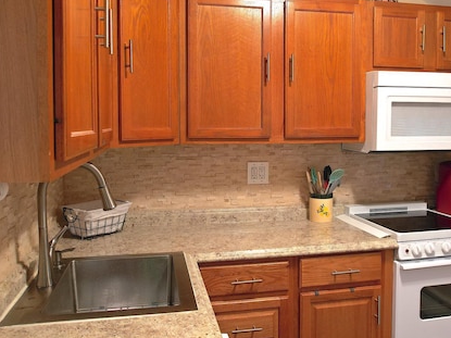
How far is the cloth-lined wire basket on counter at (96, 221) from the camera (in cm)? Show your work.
Opposite edges: (62, 215), (131, 204)
Actual size ≈ 32.8 cm
Apparent size = sqrt((131 - 62)^2 + (215 - 204)^2) = 70 px
Focal length ≈ 400 px
Distance from the camera = focal length * actual size / apparent size = 400 * 32.8 / 70 = 187.4 cm
